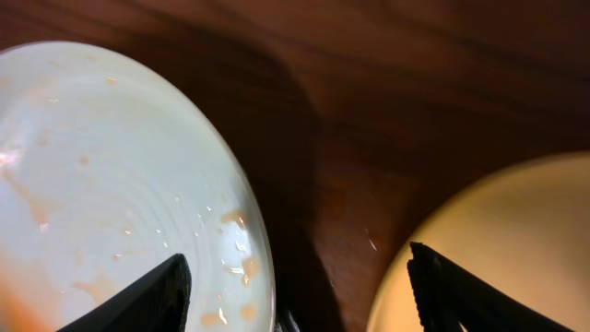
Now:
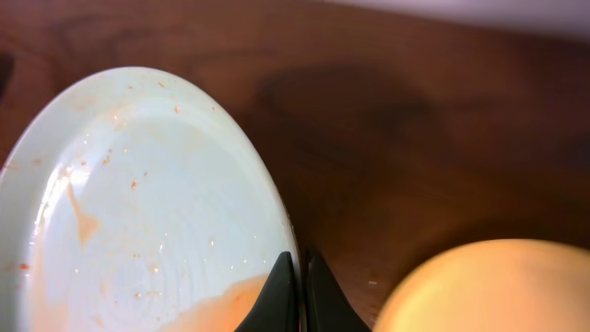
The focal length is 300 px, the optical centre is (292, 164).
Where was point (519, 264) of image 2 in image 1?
out of view
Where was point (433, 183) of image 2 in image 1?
[474, 87]
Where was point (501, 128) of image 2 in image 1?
out of view
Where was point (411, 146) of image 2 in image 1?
[435, 27]
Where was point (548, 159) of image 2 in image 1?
out of view
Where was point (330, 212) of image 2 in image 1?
[309, 150]
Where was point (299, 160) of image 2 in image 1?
[251, 69]
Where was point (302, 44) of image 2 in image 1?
out of view
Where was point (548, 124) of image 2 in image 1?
out of view
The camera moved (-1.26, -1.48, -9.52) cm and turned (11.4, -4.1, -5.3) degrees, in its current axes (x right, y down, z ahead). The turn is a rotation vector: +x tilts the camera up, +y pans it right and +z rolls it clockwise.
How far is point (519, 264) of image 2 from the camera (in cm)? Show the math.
Same point in image 1: out of view, so can't triangulate
Depth: about 19.9 cm
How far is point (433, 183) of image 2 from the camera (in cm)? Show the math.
Same point in image 1: (474, 87)
Lens distortion: small
Without the rotation = (474, 87) rotated by (-11.4, 4.1, 5.3) degrees = (503, 164)
Parallax in x = 503 - 433 = 70 px
Pixels from centre = 503 - 292 = 211 px
Depth = (focal length * move right - pixels from centre * move ahead) / parallax = (300 * (-1.26) - 211 * (-9.52)) / 70 = (-378 - (-2008.72)) / 70 = 1630.72 / 70 = 23.3 cm
